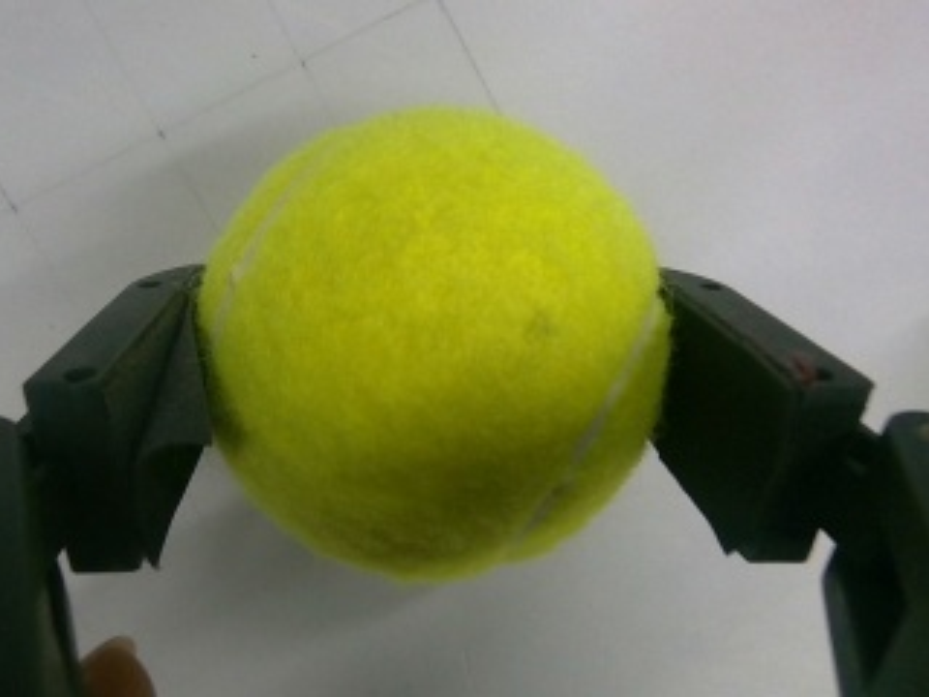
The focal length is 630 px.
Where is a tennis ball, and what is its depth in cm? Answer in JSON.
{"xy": [434, 320], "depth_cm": 5.9}
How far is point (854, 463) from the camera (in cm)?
5.8
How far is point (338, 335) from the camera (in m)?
0.06
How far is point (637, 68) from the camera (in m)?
0.13
